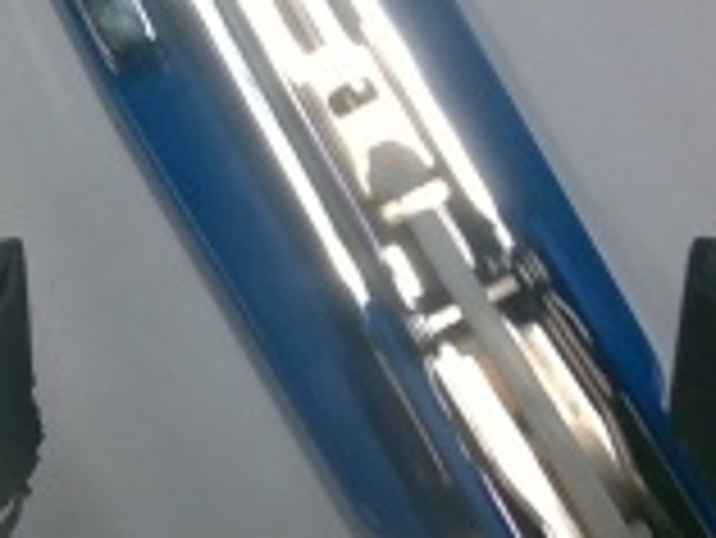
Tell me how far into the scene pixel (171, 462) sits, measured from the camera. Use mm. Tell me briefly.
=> Roughly 146 millimetres.
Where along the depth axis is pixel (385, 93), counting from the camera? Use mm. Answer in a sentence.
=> I'd say 129 millimetres.
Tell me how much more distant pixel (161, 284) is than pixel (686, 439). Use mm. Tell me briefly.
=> About 35 millimetres.
